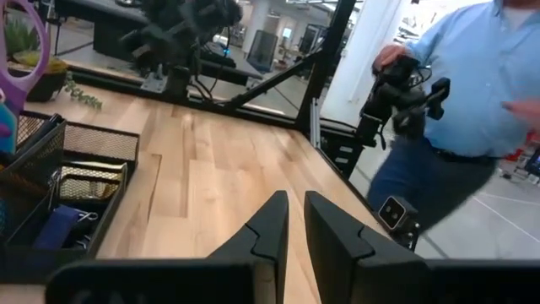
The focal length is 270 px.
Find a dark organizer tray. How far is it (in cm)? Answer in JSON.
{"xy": [89, 190], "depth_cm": 31.3}
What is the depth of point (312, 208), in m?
0.093
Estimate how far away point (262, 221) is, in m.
0.077
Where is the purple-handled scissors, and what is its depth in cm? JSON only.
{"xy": [15, 85], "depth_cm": 22.6}
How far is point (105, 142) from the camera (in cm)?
37.2
